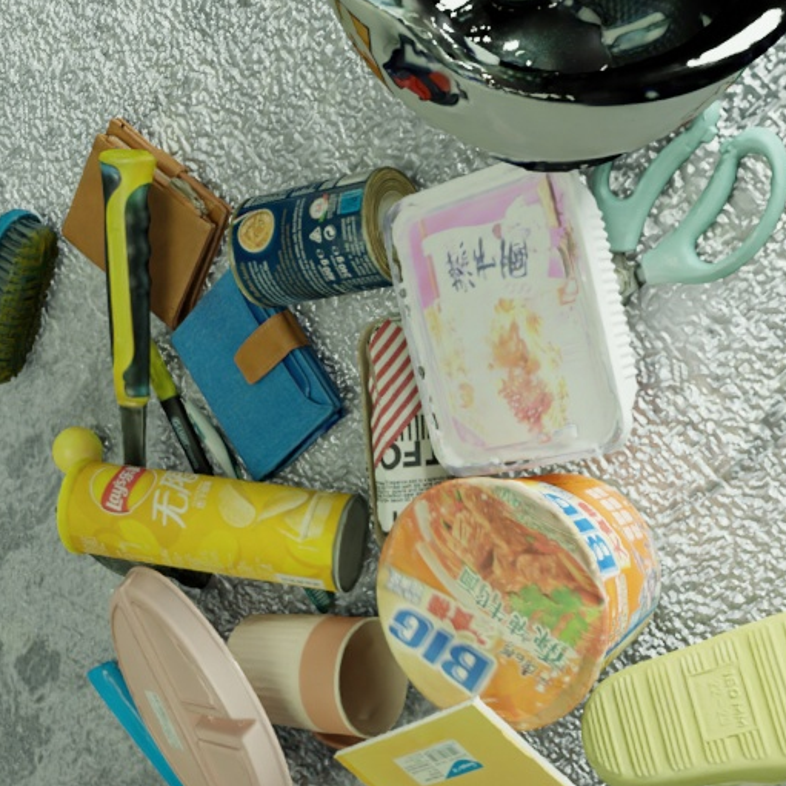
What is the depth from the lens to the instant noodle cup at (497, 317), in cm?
83.1
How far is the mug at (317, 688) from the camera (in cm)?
99.5
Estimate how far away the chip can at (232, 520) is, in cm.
99.1
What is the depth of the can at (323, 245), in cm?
91.2
